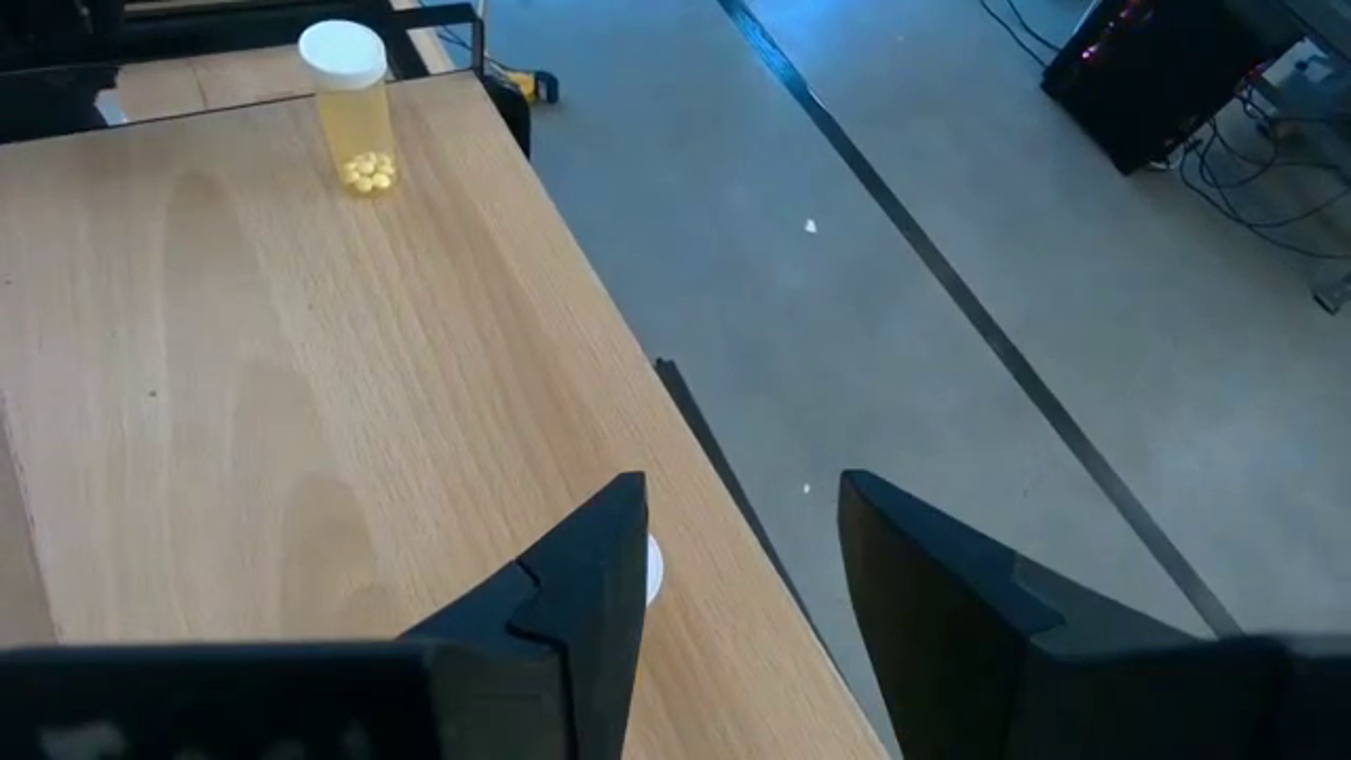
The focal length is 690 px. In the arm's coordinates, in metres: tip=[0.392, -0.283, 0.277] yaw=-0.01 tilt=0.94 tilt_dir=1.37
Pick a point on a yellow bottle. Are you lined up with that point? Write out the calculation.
Yellow bottle: pixel (347, 106)
Where the gripper would land, going straight down: (617, 650)
Gap right in the image: about -0.116 m
Gap up in the image: about 0.166 m
Image right, in the arm's axes = (cos(yaw), sin(yaw)) = (cos(-0.01), sin(-0.01)) = (1.000, -0.010)
Image up, in the arm's axes = (-sin(yaw), cos(yaw)) = (0.010, 1.000)
Move = gap right * image right + gap up * image up = -0.116 * (1.000, -0.010) + 0.166 * (0.010, 1.000) = (-0.114, 0.167) m
Goal = tip + move = (0.392, -0.283) + (-0.114, 0.167) = (0.278, -0.116) m
Length of the move = sqrt((-0.114)^2 + 0.167^2) = 0.202 m
Lined up (within 0.02 m)? 0.202 >= 0.02, so no
